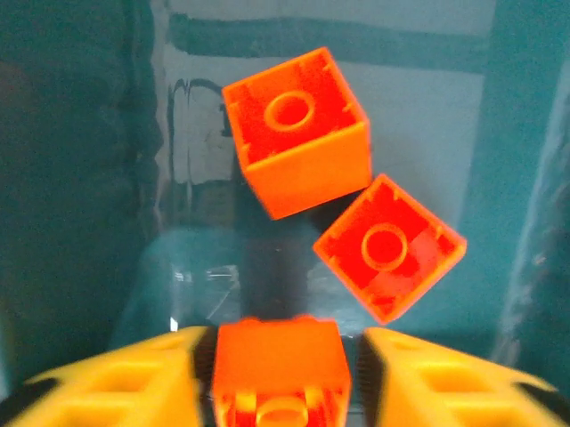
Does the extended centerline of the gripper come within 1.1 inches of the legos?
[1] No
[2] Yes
1
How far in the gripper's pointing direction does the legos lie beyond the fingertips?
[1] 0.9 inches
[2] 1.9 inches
1
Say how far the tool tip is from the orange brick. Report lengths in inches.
0.8 inches
